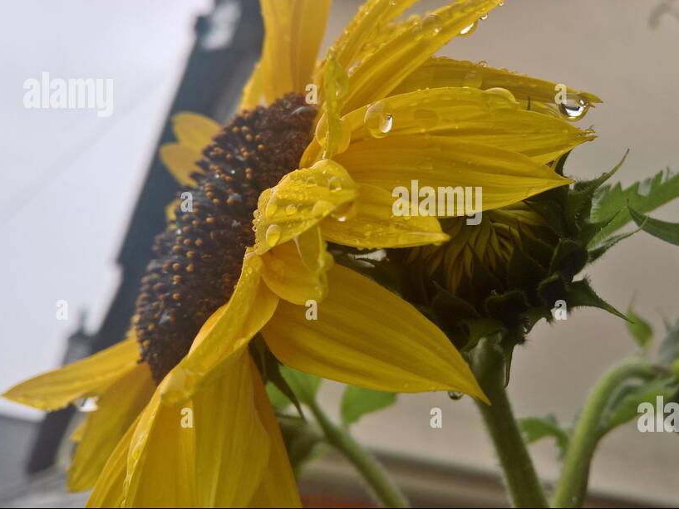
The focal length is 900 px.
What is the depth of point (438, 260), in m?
0.210
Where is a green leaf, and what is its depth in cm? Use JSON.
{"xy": [651, 195], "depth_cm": 23.6}
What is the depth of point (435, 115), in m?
0.213
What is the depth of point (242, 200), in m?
0.277
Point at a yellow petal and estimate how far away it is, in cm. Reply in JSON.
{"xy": [473, 121], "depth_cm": 21.1}
